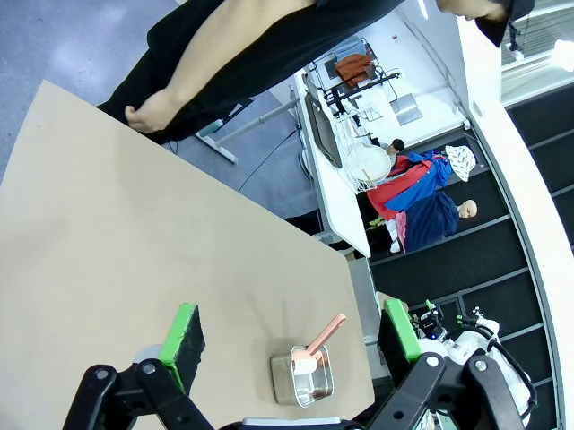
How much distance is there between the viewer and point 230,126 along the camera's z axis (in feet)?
8.405

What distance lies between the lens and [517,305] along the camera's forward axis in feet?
10.765

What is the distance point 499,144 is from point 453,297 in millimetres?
2129

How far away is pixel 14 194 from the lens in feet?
0.928

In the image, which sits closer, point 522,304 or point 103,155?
point 103,155

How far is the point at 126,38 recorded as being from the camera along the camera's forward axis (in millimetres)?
1805

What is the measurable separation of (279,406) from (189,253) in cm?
35.3

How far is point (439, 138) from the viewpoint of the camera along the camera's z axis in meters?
4.122

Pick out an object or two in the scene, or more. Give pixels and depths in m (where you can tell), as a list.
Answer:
- table (134, 225): 0.444 m
- pan (301, 374)

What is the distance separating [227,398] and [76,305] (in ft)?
0.948

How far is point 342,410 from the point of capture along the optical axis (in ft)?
2.622

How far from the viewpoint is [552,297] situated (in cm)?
299.4

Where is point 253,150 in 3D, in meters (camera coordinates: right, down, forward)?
(-0.285, -0.605, 2.788)

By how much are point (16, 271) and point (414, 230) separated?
3116mm

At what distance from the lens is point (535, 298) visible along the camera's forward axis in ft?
10.408

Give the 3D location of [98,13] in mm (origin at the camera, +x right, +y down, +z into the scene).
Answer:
(-1245, -1370, 1587)

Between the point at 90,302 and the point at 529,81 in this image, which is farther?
the point at 529,81

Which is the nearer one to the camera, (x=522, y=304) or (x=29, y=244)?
(x=29, y=244)
